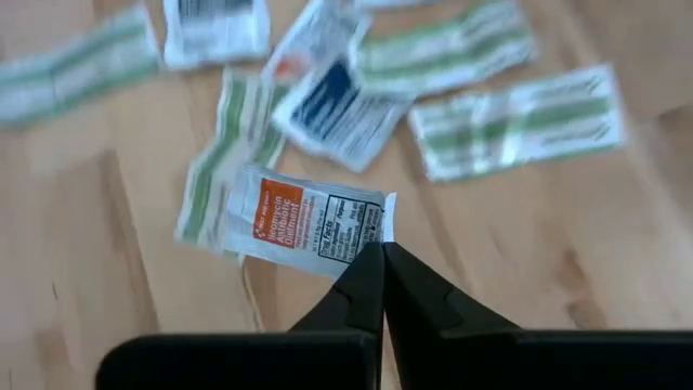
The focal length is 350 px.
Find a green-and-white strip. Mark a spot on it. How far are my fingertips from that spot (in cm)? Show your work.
Where the fingertips would meet: pixel (387, 254), depth ≈ 10.9 cm
Green-and-white strip: pixel (552, 118), depth ≈ 14.9 cm
Forward = object depth − fingertip depth = 14.9 − 10.9 = 4.0 cm
Right of the fingertips ≈ 7.4 cm
Down from the fingertips ≈ -5.1 cm
Straight-line distance = √(forward² + right² + down²) = √(4.0² + 7.4² + (-5.1)²) = 9.8 cm
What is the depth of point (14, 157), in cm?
16.8
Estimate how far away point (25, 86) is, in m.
0.171
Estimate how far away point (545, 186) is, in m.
0.146
